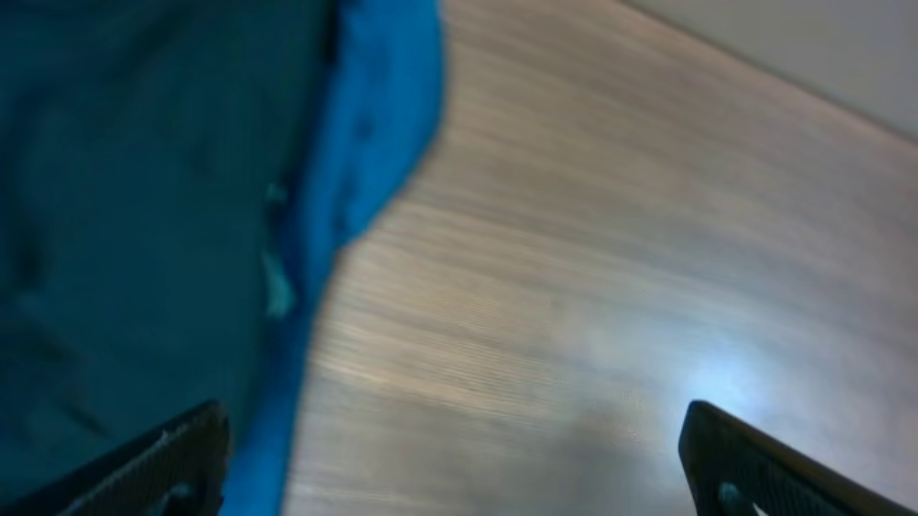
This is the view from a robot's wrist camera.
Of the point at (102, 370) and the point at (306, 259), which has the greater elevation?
point at (102, 370)
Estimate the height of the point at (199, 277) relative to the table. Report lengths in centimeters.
6.6
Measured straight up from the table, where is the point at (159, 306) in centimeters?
6.2
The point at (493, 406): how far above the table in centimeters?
0.0
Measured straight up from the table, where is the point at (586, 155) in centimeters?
0.0
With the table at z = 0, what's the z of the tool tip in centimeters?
24.3
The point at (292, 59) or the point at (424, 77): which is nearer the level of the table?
point at (424, 77)
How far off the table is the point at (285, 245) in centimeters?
3.2
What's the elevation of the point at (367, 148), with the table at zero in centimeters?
2.1
